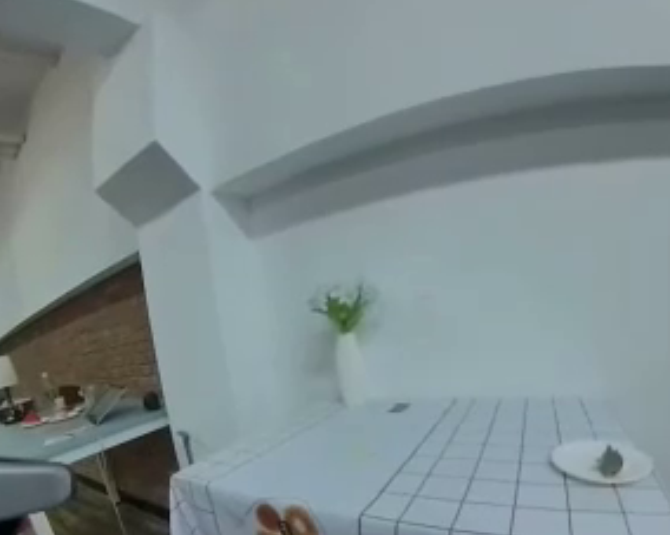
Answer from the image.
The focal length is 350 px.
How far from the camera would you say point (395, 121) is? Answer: Approximately 0.902 metres
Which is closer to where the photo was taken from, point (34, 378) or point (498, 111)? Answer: Point (498, 111)
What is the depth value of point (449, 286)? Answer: Approximately 0.919 metres
